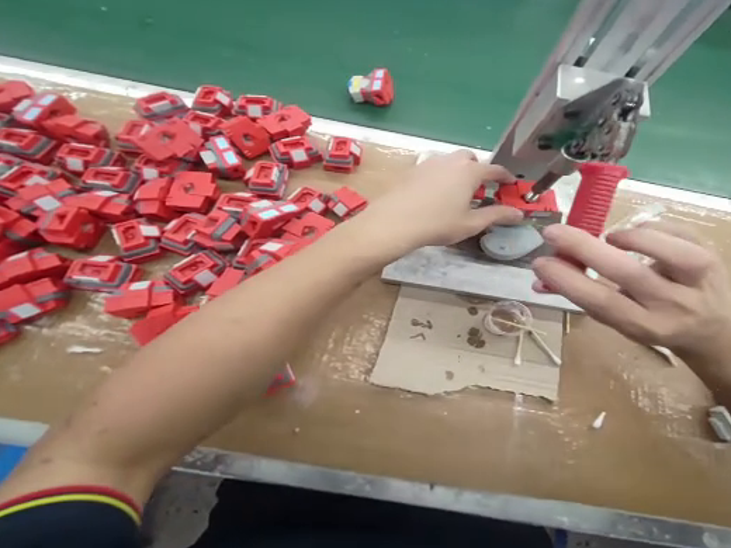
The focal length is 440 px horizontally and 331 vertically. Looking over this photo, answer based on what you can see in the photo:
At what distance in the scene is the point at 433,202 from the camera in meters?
0.27

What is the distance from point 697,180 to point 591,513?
1.19 metres

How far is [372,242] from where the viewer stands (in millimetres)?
267

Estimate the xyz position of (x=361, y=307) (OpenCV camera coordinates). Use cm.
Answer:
(-0.1, 3.7, 41.0)

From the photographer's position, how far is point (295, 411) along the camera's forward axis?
14.86 inches

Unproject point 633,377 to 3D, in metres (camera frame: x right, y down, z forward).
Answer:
(0.242, 0.122, 0.388)

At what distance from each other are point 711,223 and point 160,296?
0.55 meters

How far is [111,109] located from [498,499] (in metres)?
0.61

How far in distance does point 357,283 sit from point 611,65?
0.778 feet

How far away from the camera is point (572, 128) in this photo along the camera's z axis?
0.822 feet

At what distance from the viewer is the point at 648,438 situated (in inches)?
14.52

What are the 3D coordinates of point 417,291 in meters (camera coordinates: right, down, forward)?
(0.050, 0.019, 0.408)

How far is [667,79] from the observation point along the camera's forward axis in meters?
0.80

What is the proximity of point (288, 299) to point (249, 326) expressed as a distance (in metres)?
0.03

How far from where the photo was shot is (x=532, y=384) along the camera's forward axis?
37.6 centimetres

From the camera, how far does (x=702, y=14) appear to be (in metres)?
0.18

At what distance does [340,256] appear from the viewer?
0.27m
